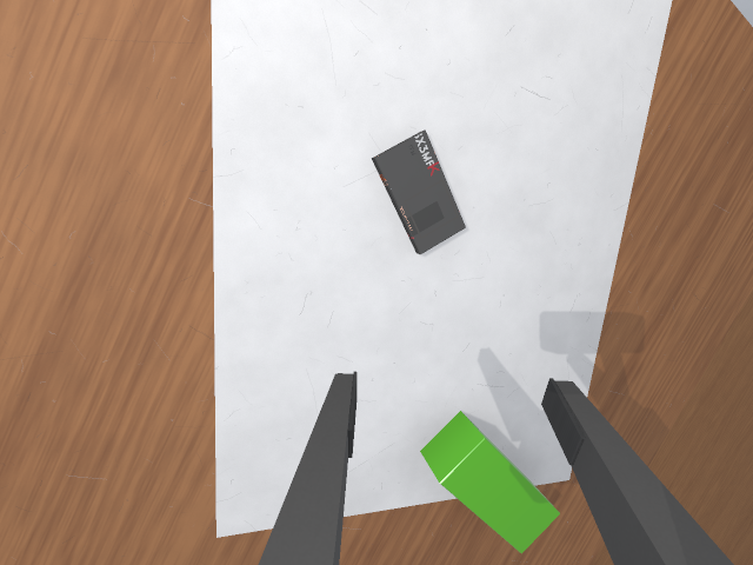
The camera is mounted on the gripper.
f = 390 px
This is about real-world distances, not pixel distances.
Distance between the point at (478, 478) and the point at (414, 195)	0.26 meters
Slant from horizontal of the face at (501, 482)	0°
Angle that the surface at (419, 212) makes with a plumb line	90°
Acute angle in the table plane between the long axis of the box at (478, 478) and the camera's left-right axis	48°
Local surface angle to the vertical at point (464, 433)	0°
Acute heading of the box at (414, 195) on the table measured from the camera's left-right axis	63°
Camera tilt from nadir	21°
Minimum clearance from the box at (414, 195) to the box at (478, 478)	0.17 meters
